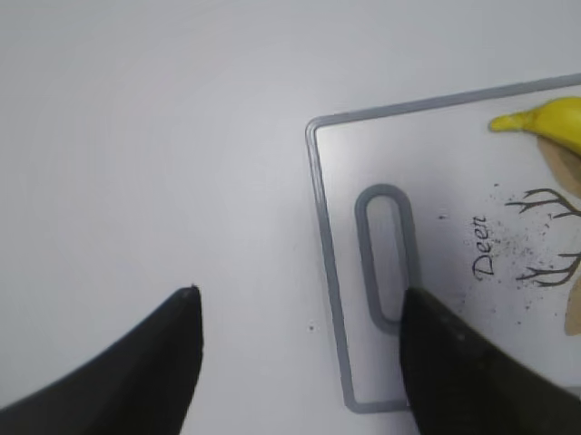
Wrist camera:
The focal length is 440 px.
Lateral shift needed to align the end effector with the banana near (556, 120) in cm? Round it. 17 cm to the right.
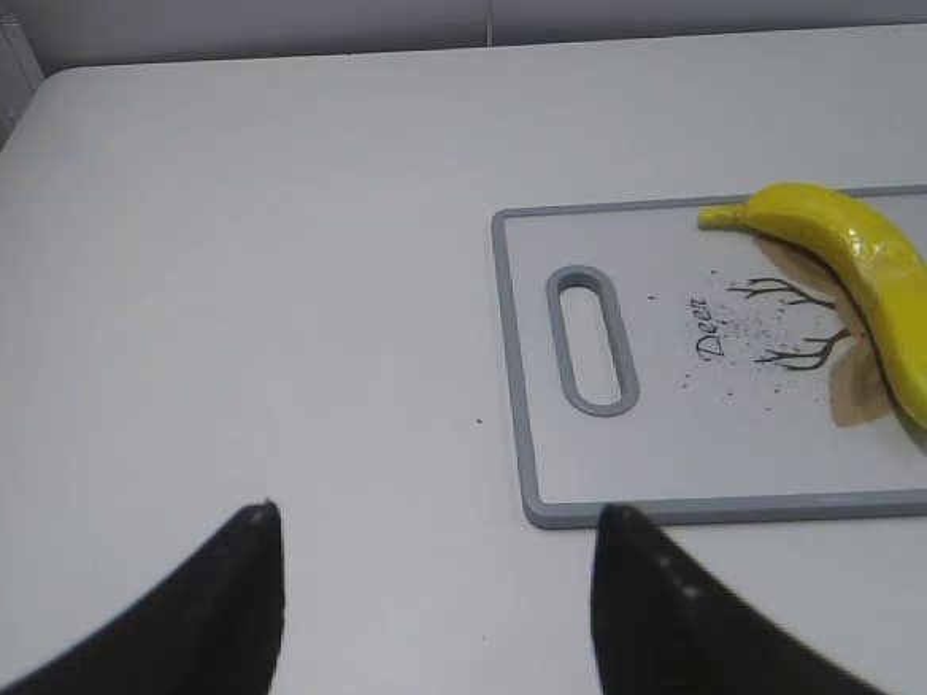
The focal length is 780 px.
Lateral shift needed to align the end effector with the cutting board near (730, 341) in cm? Round it. 17 cm to the right.
